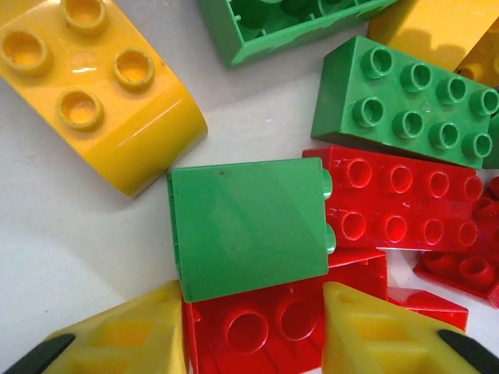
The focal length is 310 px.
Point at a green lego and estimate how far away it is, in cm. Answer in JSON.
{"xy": [250, 229], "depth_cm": 7.4}
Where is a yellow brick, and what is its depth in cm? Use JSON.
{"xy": [437, 31], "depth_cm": 10.3}
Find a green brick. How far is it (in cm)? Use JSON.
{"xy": [248, 29], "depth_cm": 9.0}
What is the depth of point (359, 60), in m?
0.10
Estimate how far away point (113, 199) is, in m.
0.09
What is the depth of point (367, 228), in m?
0.10
